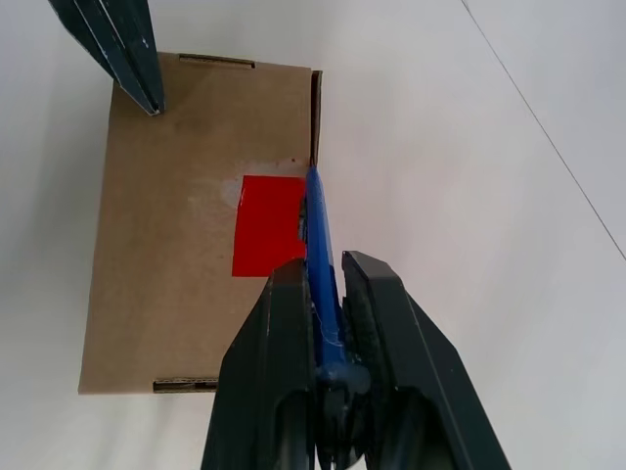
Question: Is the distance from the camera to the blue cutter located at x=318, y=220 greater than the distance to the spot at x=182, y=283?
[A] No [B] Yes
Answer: A

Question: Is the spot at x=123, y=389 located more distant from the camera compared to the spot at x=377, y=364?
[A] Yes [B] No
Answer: A

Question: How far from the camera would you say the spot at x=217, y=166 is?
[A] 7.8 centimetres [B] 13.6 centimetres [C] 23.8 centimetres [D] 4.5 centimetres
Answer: B

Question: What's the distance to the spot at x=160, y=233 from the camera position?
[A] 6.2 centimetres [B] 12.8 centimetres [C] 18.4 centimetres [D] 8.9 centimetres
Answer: B

